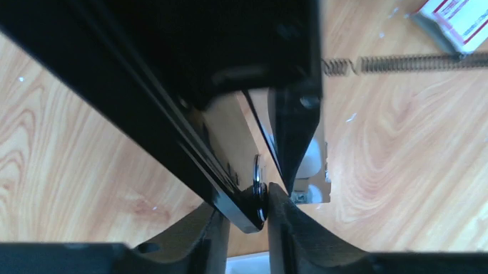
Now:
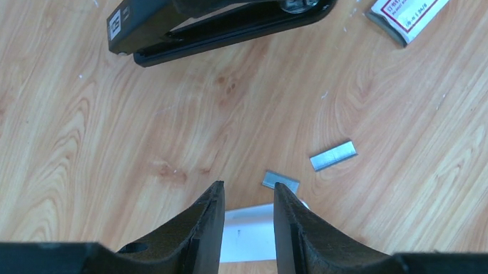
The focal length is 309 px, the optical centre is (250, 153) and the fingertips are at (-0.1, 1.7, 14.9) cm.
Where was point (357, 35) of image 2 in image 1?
[397, 42]
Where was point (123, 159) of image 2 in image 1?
[85, 191]
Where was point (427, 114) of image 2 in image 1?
[474, 147]
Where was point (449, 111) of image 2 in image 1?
out of view
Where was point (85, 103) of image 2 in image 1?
[29, 116]
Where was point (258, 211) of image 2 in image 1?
[261, 265]
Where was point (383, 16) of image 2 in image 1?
[434, 21]
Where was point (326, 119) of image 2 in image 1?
[351, 149]
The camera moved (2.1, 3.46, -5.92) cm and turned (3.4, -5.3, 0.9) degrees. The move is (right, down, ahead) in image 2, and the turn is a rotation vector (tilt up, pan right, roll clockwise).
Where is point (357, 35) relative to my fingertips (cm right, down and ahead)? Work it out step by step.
Same point in image 1: (397, 42)
Lens distortion: small
Corrected for the turn = (397, 42) rotated by (-3.4, 5.3, -0.9) degrees = (429, 55)
Parallax in x = 429 - 357 = 72 px
Pixels from centre = 429 - 250 = 179 px
Depth = (focal length * move right - pixels from centre * move ahead) / parallax = (309 * 2.1 - 179 * (-5.92)) / 72 = (648.9 - (-1059.68)) / 72 = 1708.58 / 72 = 23.7 cm
Right of the camera = (x - centre x) * depth / focal length = (357 - 250) * 23.7 / 309 = 8.2 cm
Down from the camera = (y - centre y) * depth / focal length = (35 - 153) * 23.7 / 309 = -9.1 cm
From the fingertips = (right, down, depth) - fingertips = (8.2, -9.1, 23.7) - (-0.1, 1.7, 14.9) = (8.3, -10.8, 8.8) cm
Between the fingers? no
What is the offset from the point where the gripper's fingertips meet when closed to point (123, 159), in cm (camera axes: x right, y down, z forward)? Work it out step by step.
Same point in image 1: (85, 191)
Lens distortion: small
Corrected for the turn = (85, 191) rotated by (-3.4, 5.3, -0.9) degrees = (120, 210)
Parallax in y = 210 - 159 = 51 px
Pixels from centre = 210 - 153 = 57 px
Depth = (focal length * move down - pixels from centre * move ahead) / parallax = (309 * 3.46 - 57 * (-5.92)) / 51 = (1069.14 - (-337.44)) / 51 = 1406.58 / 51 = 27.6 cm
Right of the camera = (x - centre x) * depth / focal length = (123 - 250) * 27.6 / 309 = -11.3 cm
Down from the camera = (y - centre y) * depth / focal length = (159 - 153) * 27.6 / 309 = 0.5 cm
From the fingertips = (right, down, depth) - fingertips = (-11.3, 0.5, 27.6) - (-0.1, 1.7, 14.9) = (-11.2, -1.2, 12.7) cm
Between the fingers? no
